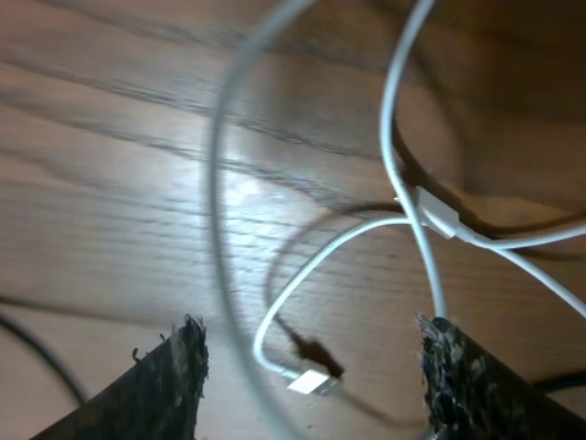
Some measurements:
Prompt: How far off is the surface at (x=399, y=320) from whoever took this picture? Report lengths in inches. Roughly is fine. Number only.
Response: 6

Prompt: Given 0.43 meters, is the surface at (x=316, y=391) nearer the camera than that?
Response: Yep.

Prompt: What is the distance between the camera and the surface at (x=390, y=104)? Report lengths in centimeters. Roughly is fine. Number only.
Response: 11

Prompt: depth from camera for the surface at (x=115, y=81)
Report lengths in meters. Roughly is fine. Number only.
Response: 0.11

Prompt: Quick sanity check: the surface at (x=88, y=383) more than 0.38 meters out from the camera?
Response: Nope.

